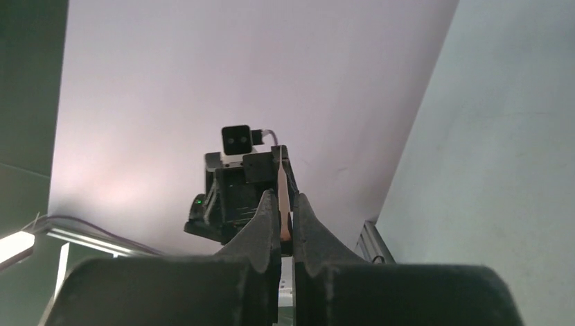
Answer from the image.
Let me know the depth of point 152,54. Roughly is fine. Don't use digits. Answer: eighty centimetres
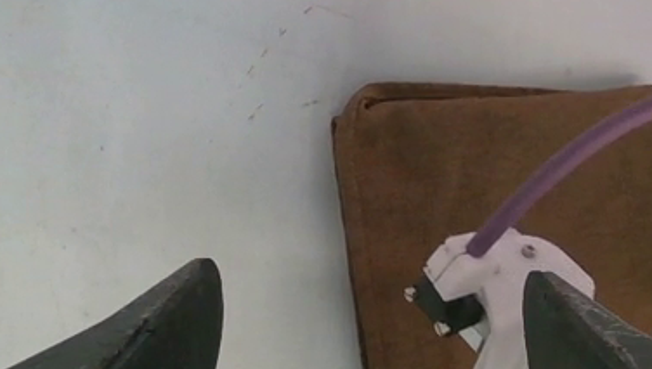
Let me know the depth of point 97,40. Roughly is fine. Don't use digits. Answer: thirty-four centimetres
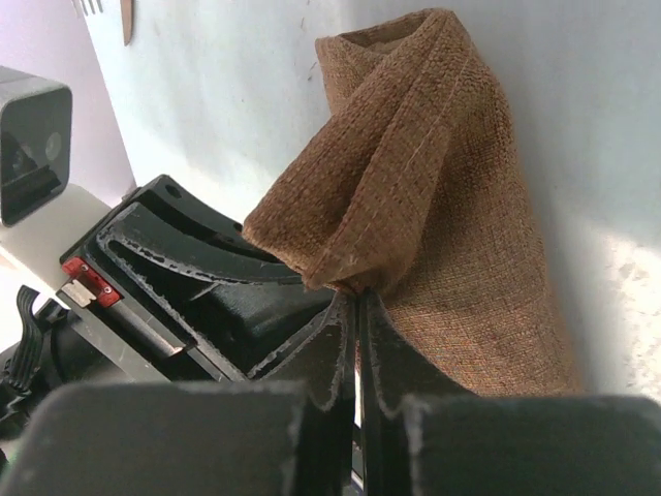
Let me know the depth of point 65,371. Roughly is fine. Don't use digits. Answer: nineteen centimetres
